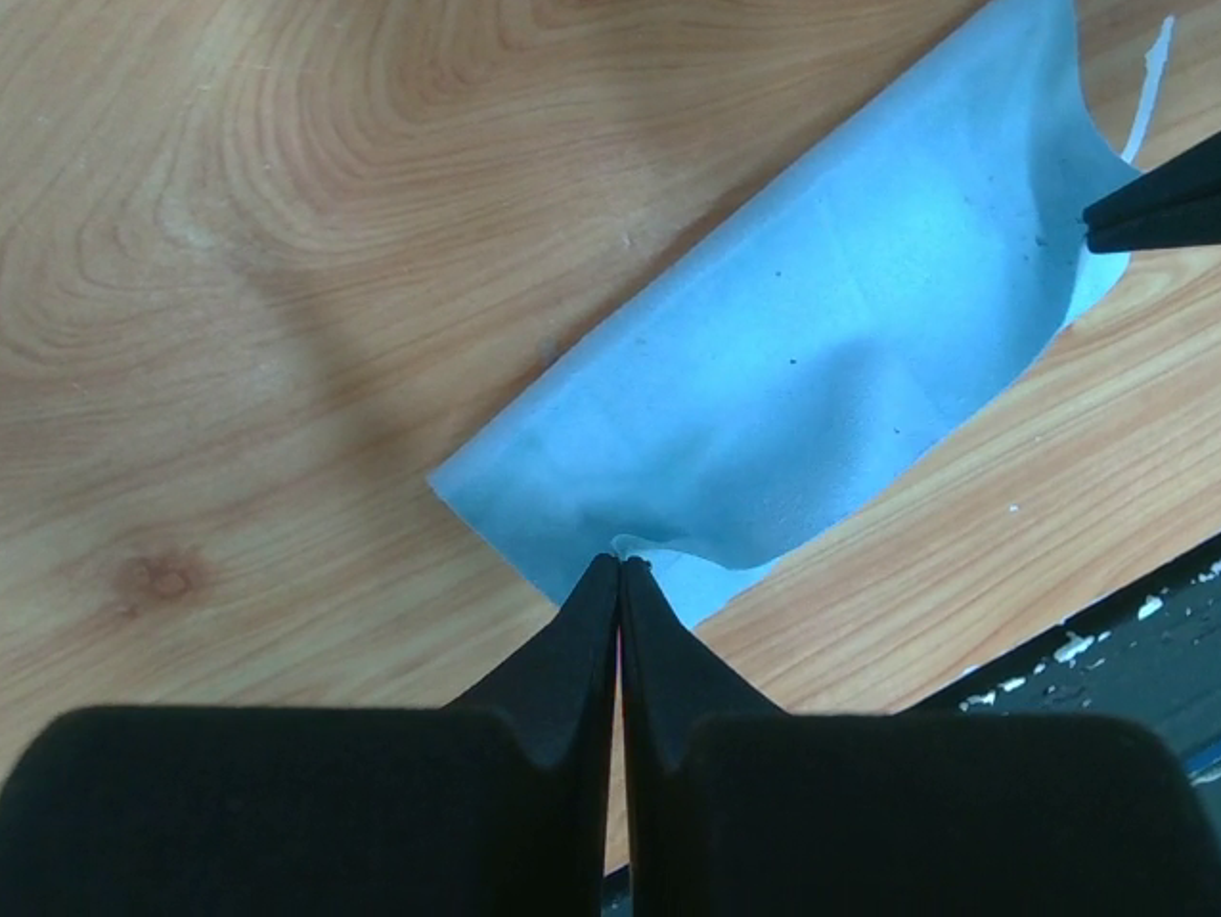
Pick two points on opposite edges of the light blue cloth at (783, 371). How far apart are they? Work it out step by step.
Physical span ≈ 14.1 cm
Endpoints: (530, 581), (1089, 119)
Span in pixels = √((1089 − 530)² + (581 − 119)²) = 725 px
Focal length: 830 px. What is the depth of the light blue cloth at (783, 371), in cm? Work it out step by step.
Distance = focal length × physical span ÷ span in pixels = 830 × 14.1 ÷ 725 = 16.1 cm
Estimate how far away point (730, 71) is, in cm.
14.2
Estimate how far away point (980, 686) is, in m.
0.207
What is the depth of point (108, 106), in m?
0.122
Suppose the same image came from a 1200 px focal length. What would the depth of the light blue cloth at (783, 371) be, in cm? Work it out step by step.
Distance = focal length × physical span ÷ span in pixels = 1200 × 14.1 ÷ 725 = 23.3 cm
